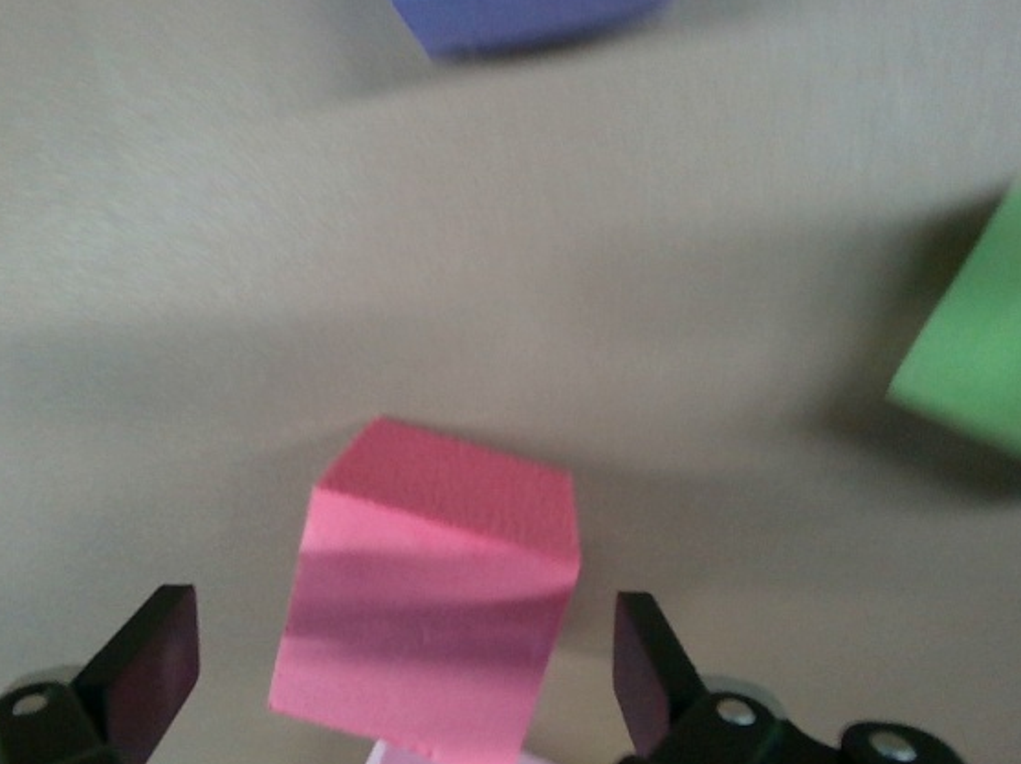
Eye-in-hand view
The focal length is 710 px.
Q: Can you estimate how wide the block at (439,552) actually is?
A: 0.057 metres
Q: Let me know the depth of the block at (439,552).
A: 0.148 metres
